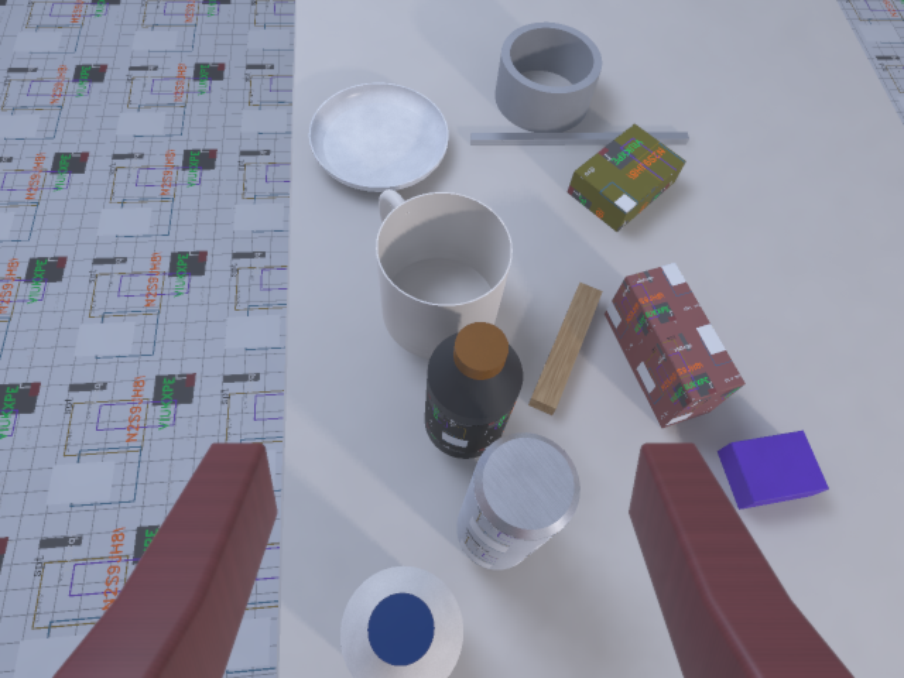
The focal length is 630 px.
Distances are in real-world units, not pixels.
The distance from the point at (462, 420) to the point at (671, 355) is 15.7 cm.
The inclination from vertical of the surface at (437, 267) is 90°.
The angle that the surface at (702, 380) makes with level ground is 0°.
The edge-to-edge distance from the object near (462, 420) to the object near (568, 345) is 2.0 cm.
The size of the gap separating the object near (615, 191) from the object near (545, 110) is 4.7 cm.
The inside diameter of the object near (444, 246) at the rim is 9.0 cm.
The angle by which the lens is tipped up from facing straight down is 26°.
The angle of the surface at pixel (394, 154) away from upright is 90°.
